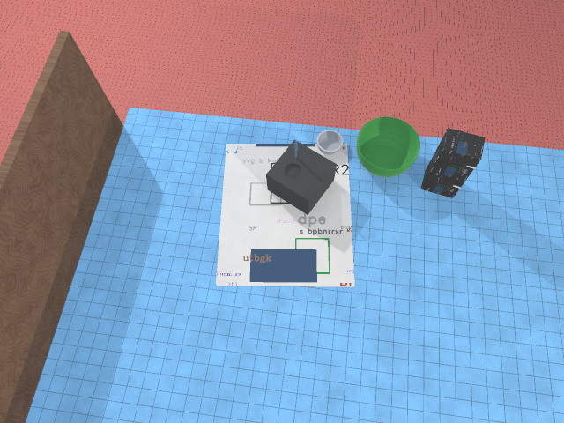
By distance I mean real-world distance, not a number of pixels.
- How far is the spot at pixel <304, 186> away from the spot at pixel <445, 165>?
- around 29.0 cm
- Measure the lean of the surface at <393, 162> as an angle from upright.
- around 90°
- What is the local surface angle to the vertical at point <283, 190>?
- around 1°
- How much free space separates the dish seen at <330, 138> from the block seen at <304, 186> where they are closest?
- around 4.1 cm
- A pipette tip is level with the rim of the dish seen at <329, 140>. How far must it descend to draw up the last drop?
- around 1.9 cm
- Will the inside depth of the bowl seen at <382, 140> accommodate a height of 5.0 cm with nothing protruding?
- yep
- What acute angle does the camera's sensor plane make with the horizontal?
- around 25°
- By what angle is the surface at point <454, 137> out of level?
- around 0°
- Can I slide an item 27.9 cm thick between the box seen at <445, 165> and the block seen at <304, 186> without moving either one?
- nope
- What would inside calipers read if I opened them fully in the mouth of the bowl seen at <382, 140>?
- around 13.6 cm
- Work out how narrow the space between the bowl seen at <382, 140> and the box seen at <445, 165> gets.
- around 3.1 cm
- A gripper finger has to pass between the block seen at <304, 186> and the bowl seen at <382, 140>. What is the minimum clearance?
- around 5.9 cm
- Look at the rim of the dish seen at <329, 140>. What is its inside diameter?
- around 5.4 cm
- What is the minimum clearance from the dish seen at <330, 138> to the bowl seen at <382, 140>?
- around 3.7 cm
